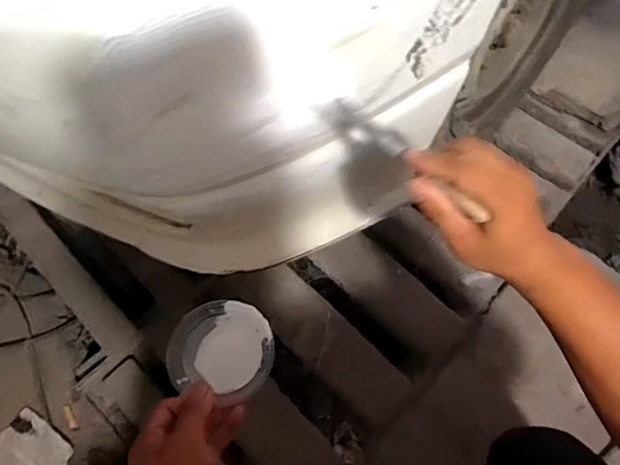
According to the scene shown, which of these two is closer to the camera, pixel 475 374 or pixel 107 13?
pixel 107 13

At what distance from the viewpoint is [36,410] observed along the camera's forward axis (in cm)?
91.7

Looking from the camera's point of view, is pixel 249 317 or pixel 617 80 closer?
pixel 249 317

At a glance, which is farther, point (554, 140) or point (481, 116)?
point (554, 140)

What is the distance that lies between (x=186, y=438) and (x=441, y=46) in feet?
1.33

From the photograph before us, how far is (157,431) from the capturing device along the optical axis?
413 mm

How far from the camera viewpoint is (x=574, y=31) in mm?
1216

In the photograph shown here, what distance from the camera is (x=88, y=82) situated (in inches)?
12.81

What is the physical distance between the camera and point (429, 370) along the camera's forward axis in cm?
85.7

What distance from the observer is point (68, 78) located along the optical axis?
1.069ft

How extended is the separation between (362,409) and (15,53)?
2.366ft

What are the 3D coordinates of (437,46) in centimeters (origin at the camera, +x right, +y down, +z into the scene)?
(12.2, -17.6, 44.5)

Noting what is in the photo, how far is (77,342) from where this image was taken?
3.324 ft

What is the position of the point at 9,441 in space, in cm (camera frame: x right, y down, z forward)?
(-51.2, 35.9, 90.0)

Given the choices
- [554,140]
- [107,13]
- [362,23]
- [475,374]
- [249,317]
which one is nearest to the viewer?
[107,13]

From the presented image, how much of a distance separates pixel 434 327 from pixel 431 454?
21.7cm

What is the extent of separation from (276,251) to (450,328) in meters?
0.41

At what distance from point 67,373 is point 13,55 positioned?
0.78 metres

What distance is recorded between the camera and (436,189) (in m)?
0.33

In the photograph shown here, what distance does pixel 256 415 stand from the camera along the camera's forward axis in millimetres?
840

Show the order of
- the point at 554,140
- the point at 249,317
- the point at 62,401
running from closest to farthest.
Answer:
1. the point at 249,317
2. the point at 62,401
3. the point at 554,140

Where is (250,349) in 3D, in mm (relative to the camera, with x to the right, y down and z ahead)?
(-53, 110, 467)

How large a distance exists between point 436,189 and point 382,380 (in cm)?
60.1
